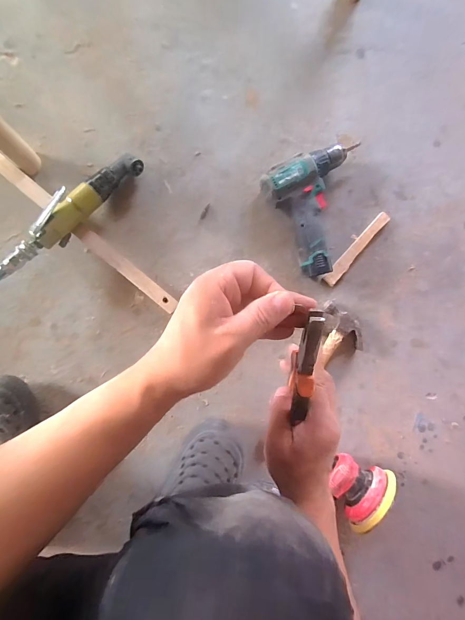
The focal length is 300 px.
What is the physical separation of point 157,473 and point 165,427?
0.087 m

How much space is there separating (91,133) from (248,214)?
29.7cm

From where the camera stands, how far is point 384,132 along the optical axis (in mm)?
559

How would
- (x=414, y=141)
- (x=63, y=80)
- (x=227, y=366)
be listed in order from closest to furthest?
(x=227, y=366), (x=63, y=80), (x=414, y=141)

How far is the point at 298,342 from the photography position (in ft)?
1.839

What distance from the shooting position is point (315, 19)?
525 millimetres

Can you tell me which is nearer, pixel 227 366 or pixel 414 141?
pixel 227 366

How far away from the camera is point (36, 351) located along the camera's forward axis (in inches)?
20.43

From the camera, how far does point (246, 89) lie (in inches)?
20.58

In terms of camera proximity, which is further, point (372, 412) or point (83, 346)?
point (372, 412)

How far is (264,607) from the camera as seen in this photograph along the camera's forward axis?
139mm

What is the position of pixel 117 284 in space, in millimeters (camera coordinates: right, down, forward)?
(-200, -44, 522)

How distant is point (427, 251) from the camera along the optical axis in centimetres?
57.9

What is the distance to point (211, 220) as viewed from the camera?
1.762 ft

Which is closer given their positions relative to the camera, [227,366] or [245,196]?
[227,366]

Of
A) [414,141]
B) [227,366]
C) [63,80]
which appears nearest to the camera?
[227,366]

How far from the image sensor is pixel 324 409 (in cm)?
30.2

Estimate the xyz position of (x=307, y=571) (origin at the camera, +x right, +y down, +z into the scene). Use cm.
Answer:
(3.9, 13.5, 15.5)

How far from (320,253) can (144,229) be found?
0.305m

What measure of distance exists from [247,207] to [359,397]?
415 mm

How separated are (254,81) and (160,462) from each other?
0.693m

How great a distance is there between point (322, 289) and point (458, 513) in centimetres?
52.7

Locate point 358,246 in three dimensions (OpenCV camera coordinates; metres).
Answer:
(0.234, -0.117, 0.557)
